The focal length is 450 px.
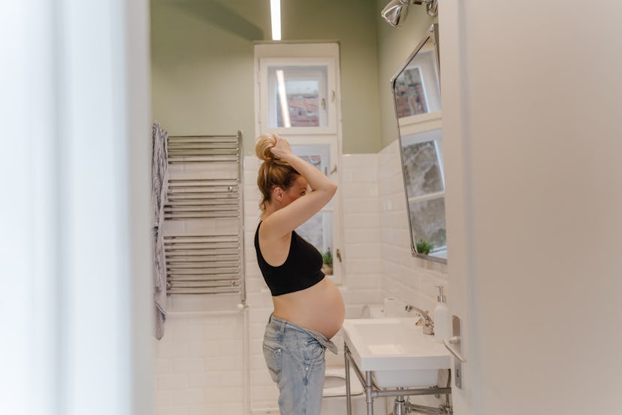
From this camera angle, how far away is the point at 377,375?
1816 millimetres

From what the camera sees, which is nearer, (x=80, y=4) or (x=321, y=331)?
(x=80, y=4)

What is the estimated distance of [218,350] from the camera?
3.31 meters

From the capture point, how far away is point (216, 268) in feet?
10.8

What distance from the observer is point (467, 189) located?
1140mm

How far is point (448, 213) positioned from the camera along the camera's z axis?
4.16ft

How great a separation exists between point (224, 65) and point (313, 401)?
2.57 metres

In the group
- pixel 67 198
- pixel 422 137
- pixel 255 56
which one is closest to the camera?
pixel 67 198

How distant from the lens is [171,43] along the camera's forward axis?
135 inches

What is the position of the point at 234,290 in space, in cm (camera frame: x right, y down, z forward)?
(-57, 61, 330)

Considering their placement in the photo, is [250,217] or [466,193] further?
[250,217]

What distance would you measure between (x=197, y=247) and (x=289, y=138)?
42.8 inches

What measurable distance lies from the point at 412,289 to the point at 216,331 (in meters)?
1.57

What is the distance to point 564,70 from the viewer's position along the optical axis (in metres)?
0.76

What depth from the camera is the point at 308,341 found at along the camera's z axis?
189 centimetres

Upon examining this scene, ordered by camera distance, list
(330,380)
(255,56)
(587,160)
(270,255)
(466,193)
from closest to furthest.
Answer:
(587,160), (466,193), (270,255), (330,380), (255,56)

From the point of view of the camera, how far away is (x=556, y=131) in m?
0.79

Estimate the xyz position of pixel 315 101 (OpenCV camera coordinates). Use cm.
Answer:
(3, -85, 358)

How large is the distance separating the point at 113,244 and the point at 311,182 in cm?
176

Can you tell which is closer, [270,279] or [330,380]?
[270,279]

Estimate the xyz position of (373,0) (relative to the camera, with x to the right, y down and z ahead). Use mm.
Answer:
(491, -1619, 3482)

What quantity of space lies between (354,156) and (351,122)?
0.88ft
